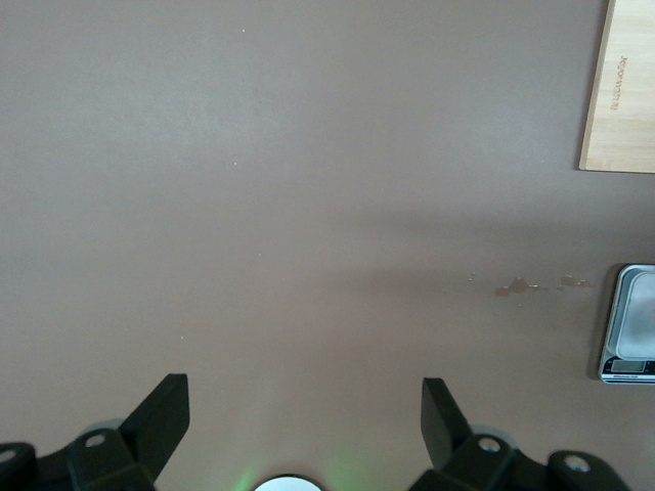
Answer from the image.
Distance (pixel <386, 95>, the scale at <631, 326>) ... 51.6 centimetres
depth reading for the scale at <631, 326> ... 60.8 centimetres
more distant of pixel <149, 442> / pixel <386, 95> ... pixel <386, 95>
